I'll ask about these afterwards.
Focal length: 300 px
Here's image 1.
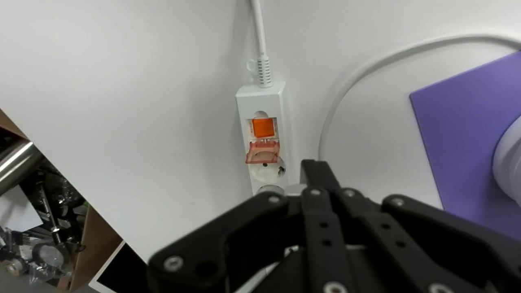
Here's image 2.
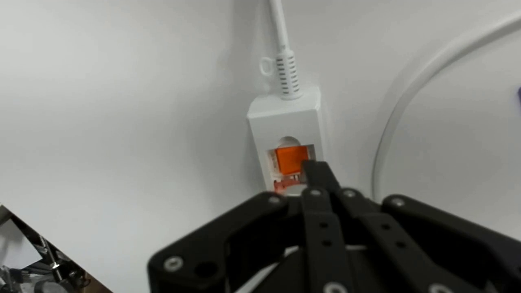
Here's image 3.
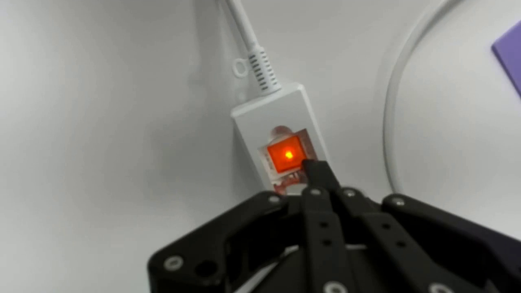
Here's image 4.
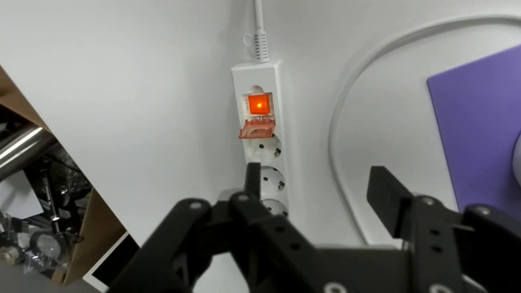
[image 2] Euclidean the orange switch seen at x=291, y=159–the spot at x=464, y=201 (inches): 6.1
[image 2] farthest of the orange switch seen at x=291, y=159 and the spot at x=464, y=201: spot at x=464, y=201
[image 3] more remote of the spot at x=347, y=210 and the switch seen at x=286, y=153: switch seen at x=286, y=153
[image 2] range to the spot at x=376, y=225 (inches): 3.9
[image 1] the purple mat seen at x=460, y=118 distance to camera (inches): 12.3
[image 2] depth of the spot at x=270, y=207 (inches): 4.5
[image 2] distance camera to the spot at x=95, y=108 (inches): 10.0
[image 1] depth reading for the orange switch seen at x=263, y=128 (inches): 12.3
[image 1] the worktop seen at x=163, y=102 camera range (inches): 14.2
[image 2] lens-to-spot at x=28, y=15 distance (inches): 8.8
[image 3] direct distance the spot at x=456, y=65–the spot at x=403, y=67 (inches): 1.5
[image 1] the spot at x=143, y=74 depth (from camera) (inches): 13.7
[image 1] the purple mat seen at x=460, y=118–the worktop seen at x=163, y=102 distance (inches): 13.0
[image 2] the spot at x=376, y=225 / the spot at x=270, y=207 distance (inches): 1.5
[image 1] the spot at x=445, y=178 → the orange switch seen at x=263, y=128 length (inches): 8.7
